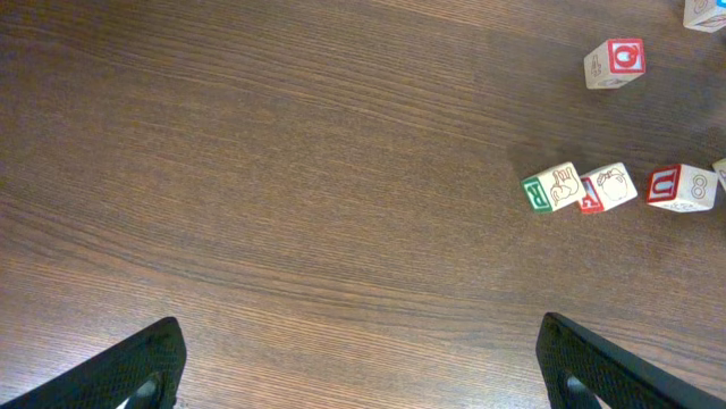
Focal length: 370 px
Could the fingertips reach the block near <616, 60> by traveling at most 0.4 m in a straight line? Answer yes or no. yes
Is the pale wooden cube near <682, 185> located right or left of the gripper in the camera view? right
The pale wooden cube near <682, 185> won't move. To reach it, does the block near <616, 60> go up or down in the image? down
If the camera-carrying gripper advances 0.1 m, do the fingertips travel past the point even with the pale wooden cube near <682, 185>? Answer yes or no. no
